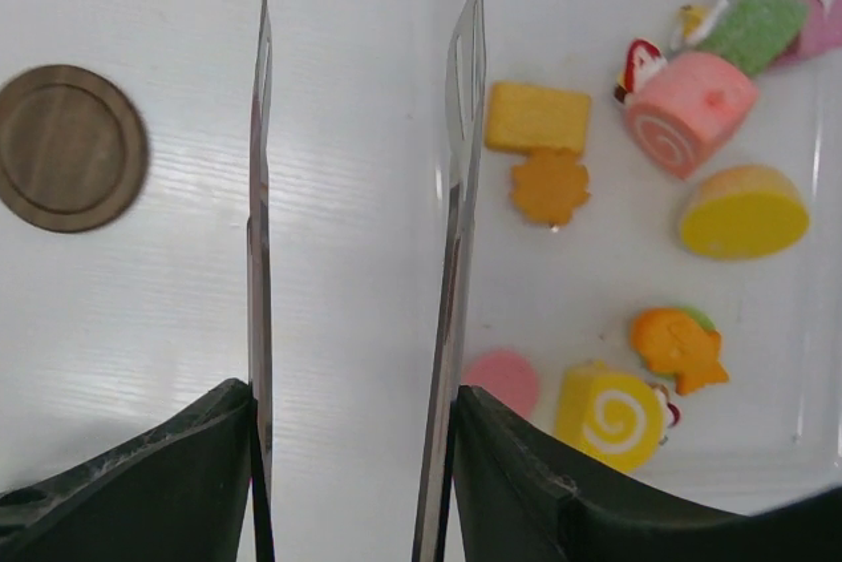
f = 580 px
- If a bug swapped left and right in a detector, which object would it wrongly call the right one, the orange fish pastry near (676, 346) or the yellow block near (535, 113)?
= the yellow block
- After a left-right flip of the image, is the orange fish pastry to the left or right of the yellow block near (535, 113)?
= left
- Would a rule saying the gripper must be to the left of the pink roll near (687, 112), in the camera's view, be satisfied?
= yes
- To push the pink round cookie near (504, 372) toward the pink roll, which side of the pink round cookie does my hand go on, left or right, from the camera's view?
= left
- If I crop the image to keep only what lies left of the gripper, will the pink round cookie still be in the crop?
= no
